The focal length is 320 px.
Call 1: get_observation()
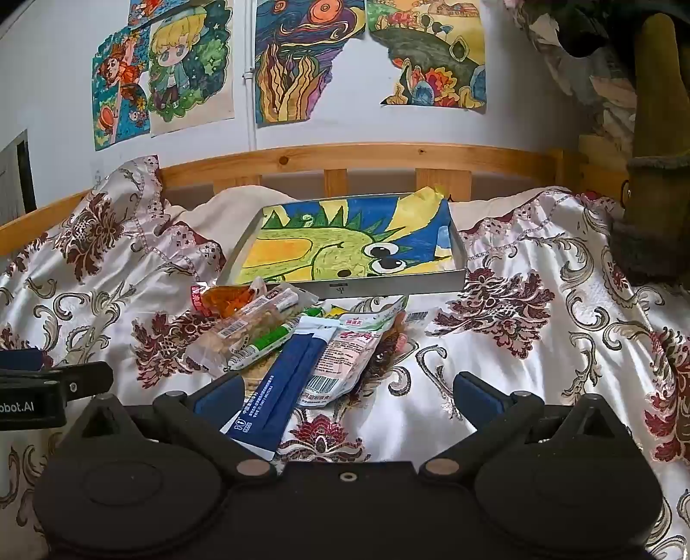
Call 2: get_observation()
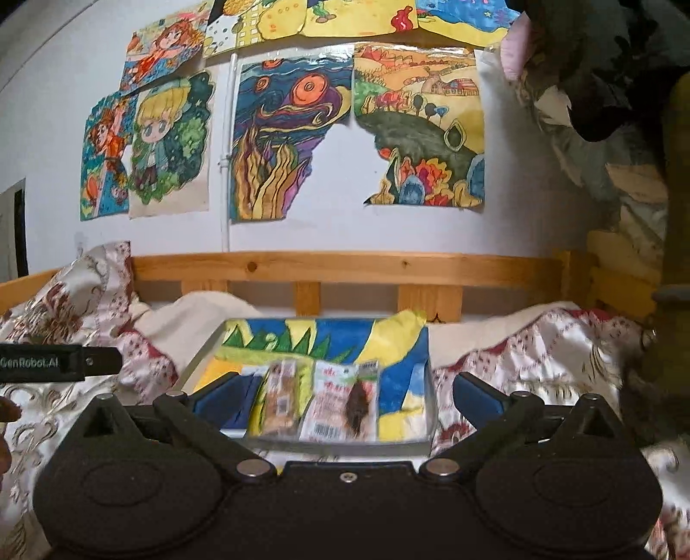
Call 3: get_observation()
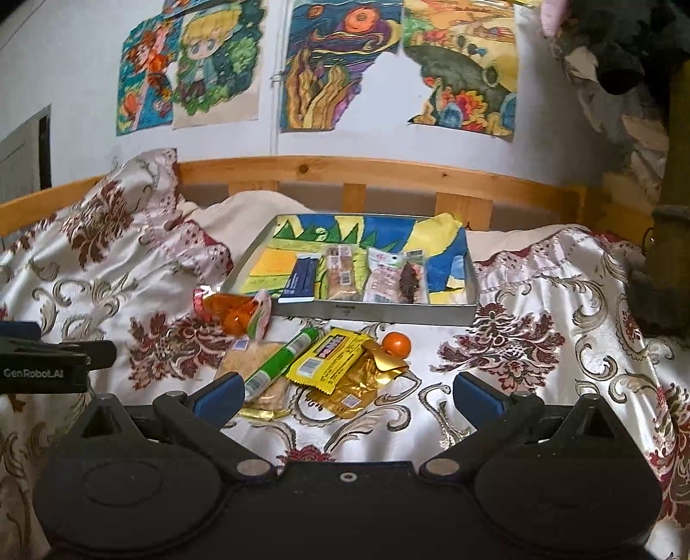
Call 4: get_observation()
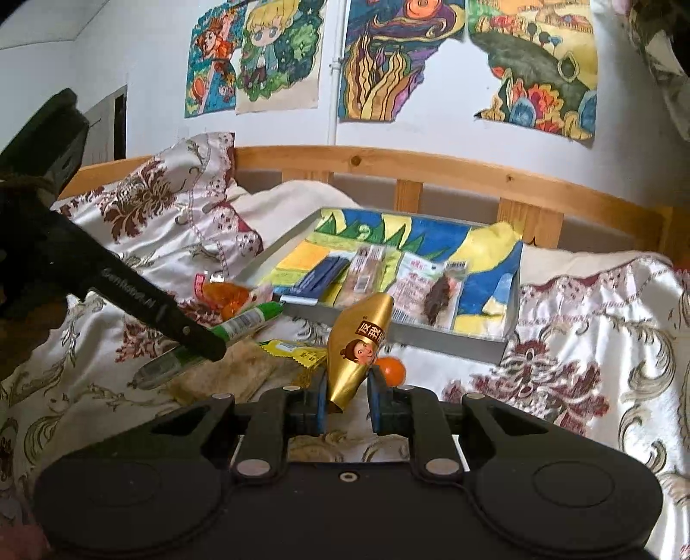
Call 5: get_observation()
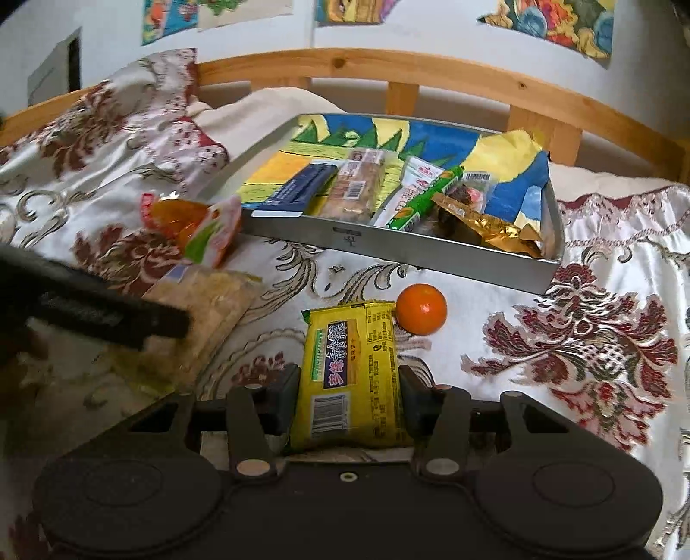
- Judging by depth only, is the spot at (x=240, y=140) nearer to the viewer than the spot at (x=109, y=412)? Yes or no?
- No
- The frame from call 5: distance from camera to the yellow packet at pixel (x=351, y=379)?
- 0.132 meters
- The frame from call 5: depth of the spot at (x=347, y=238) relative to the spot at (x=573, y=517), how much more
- 0.217 meters
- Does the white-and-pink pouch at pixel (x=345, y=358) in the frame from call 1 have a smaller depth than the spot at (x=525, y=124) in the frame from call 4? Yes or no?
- Yes
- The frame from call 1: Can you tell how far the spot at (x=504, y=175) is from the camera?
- 0.582 meters
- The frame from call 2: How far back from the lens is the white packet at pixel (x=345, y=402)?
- 0.388 meters
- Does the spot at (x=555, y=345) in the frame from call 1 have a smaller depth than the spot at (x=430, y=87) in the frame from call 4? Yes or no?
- Yes
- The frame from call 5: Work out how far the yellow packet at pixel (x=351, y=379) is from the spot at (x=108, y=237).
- 0.295 meters
